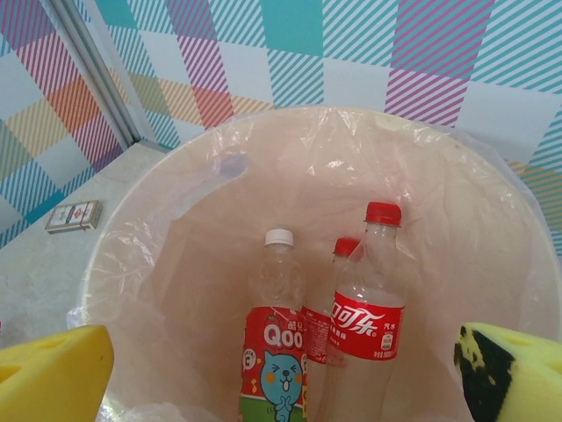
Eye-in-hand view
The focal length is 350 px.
Estimate depth: pixel x=295, y=18.
423 mm.

Pixel x=119, y=407 vs pixel x=287, y=384, which is nearer the lens?
Pixel x=119, y=407.

Depth of pixel x=555, y=126 from the viewer?
355 mm.

Which is further off, pixel x=32, y=335 or pixel x=288, y=373?
Pixel x=32, y=335.

